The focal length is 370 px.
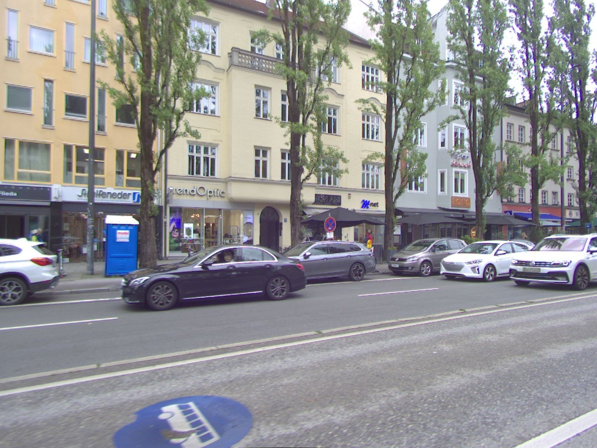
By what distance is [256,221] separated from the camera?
2417cm

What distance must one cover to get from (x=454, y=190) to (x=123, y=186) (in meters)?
26.3

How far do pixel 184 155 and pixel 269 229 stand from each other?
8997 millimetres

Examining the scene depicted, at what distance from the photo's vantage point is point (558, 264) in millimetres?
11054

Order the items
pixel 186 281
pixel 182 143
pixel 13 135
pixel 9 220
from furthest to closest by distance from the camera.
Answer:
1. pixel 9 220
2. pixel 182 143
3. pixel 13 135
4. pixel 186 281

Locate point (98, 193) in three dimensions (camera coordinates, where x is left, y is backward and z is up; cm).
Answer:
(1089, -1968, 162)

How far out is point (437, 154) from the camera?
106 feet

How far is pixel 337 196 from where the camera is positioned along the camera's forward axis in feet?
88.7

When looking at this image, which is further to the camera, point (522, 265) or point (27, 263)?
point (522, 265)

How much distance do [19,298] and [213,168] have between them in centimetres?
1508

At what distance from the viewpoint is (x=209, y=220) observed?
29.2m

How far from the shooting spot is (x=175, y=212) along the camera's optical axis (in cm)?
2179

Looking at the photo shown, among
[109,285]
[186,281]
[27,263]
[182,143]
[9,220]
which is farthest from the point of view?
[9,220]

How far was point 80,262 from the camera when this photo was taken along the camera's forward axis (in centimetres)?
1719

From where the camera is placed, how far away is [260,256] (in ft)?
34.0

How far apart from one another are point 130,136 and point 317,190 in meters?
12.6

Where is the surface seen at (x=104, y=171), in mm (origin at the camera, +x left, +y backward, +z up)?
(10675, -19937, 2801)

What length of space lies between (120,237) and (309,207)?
558 inches

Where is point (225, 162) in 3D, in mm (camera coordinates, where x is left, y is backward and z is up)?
(4614, -23171, 3762)

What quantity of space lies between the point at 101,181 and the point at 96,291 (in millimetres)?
11305

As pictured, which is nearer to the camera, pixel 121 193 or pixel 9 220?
pixel 121 193

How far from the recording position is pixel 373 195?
28.9 m

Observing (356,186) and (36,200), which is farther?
(356,186)
